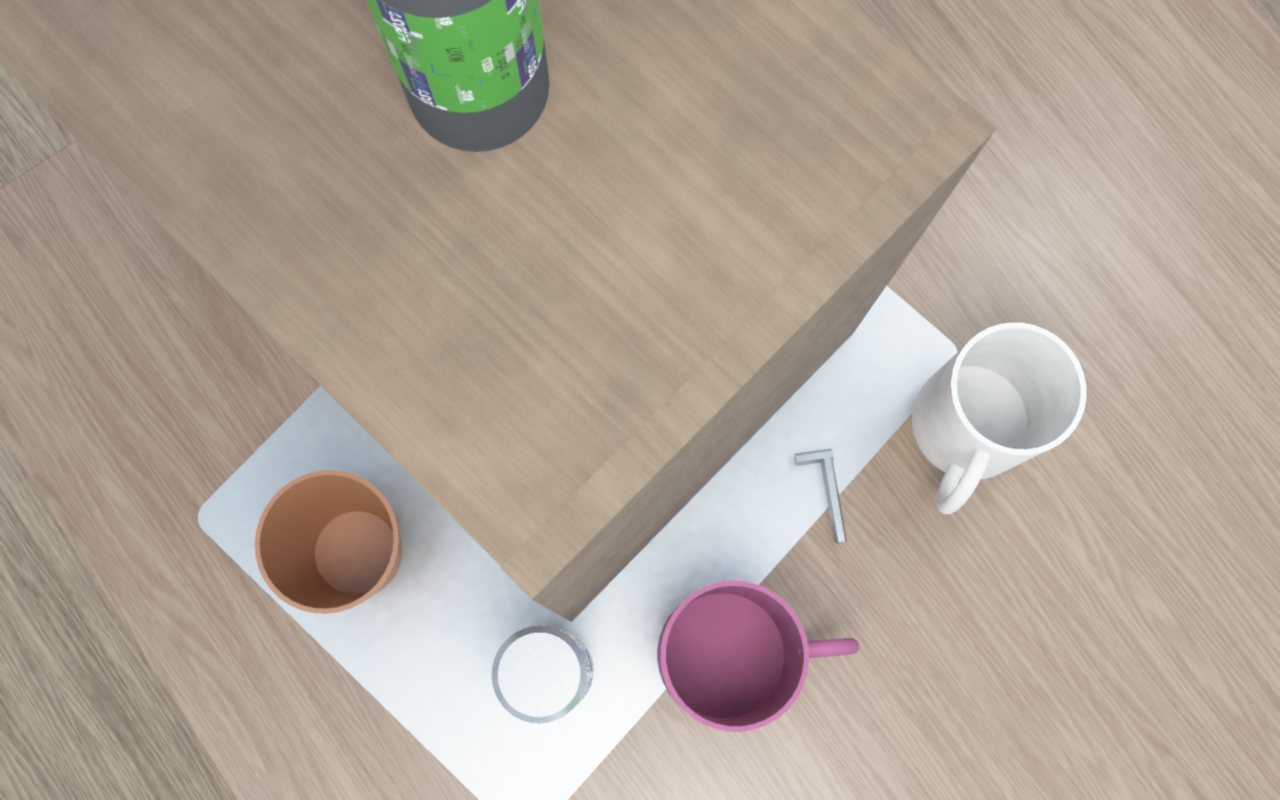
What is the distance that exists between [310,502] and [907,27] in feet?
1.748

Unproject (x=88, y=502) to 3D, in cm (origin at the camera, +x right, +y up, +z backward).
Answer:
(-36.7, -6.8, -86.0)

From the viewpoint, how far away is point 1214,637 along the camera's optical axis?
849mm

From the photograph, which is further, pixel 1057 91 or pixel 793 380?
pixel 1057 91

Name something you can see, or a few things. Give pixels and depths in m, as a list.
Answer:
- cup [327,542]: 0.851 m
- mug [1001,402]: 0.873 m

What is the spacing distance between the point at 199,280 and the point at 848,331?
443mm

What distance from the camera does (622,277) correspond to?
1.730ft

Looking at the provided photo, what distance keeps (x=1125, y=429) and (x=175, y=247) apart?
662 millimetres

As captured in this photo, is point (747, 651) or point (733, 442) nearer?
point (733, 442)

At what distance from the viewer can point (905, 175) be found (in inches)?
21.11

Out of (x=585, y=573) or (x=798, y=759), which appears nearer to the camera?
(x=585, y=573)

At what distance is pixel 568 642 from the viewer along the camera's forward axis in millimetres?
713

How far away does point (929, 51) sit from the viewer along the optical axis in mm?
928

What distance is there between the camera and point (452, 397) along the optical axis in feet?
1.696

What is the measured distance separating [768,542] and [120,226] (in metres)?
0.496

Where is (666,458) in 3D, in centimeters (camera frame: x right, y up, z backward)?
(1.0, -2.3, -51.2)

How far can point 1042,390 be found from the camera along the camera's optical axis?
32.76 inches

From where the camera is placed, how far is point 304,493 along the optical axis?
0.793 metres
